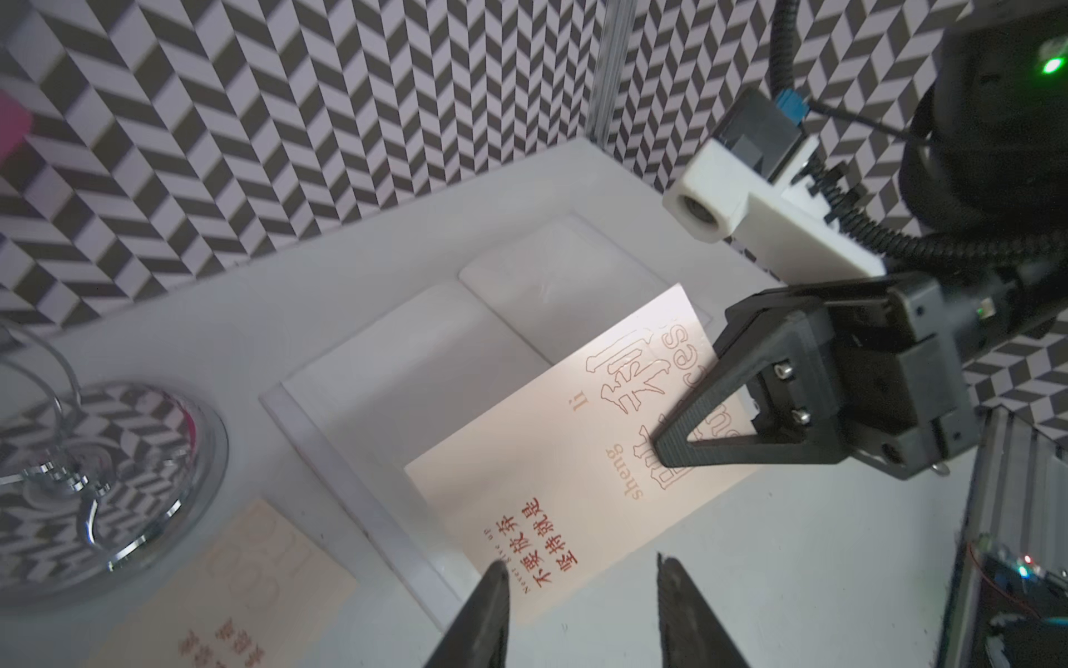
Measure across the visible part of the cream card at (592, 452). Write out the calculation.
Real size ≈ 8.7 cm
Edge pixels: (540, 375), (651, 539)
Size in pixels = √((651 - 540)² + (539 - 375)²) = 198 px
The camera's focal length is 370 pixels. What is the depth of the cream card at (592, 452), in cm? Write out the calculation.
Depth = focal length · real size / size in pixels = 370 · 8.7 / 198 = 16.3 cm
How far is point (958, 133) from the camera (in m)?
0.148
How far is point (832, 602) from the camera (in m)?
0.320
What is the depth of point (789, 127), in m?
0.149
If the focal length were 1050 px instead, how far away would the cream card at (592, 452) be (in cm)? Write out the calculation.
Depth = focal length · real size / size in pixels = 1050 · 8.7 / 198 = 46.1 cm
